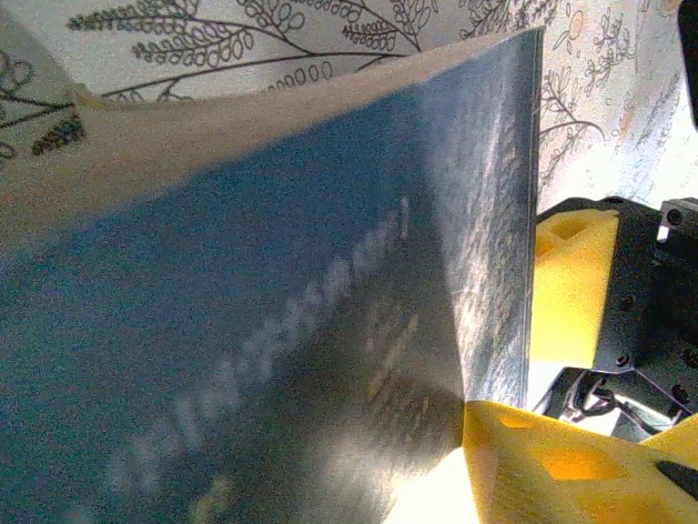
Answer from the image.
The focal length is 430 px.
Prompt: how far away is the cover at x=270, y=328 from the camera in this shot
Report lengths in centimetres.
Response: It's 5.8 centimetres away.

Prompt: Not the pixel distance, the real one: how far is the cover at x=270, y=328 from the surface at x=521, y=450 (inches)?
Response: I get 1.7 inches.

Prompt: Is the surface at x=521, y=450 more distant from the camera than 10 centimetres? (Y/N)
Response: N

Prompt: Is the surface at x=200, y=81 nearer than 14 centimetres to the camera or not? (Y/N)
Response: Y

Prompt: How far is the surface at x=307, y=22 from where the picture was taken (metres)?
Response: 0.075 metres.

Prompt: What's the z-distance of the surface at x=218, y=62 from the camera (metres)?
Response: That's 0.067 metres.

